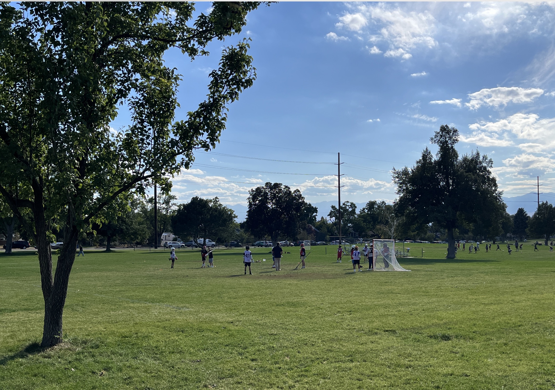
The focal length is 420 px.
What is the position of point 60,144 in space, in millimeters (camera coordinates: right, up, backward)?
(-4188, 965, -8055)

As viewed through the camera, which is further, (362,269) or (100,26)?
(362,269)

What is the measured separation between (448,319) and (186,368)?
7253 millimetres

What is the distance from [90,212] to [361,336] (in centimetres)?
670

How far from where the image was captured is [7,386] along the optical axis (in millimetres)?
7012

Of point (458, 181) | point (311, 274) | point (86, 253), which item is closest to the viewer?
point (311, 274)

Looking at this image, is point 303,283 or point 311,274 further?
point 311,274

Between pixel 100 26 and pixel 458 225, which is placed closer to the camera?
pixel 100 26

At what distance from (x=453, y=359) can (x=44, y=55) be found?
986 cm

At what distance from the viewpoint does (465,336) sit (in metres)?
9.55

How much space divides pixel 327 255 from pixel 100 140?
46.1m

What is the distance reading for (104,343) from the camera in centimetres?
948

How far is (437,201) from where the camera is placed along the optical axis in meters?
53.2

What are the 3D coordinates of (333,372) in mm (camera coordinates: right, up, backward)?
(993, -3123, -7363)

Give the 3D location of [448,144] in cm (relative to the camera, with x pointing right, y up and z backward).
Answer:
(2159, 632, -5278)

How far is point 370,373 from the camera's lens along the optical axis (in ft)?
23.7

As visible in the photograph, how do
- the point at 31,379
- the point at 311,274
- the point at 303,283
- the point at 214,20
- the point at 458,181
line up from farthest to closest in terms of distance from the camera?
the point at 458,181
the point at 311,274
the point at 303,283
the point at 214,20
the point at 31,379

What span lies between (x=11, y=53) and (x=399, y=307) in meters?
12.3

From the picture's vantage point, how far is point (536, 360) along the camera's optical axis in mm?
7723

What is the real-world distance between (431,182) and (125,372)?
5035 cm

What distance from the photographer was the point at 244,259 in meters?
27.1

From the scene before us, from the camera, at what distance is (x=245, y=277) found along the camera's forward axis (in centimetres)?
2462

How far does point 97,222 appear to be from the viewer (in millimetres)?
9422
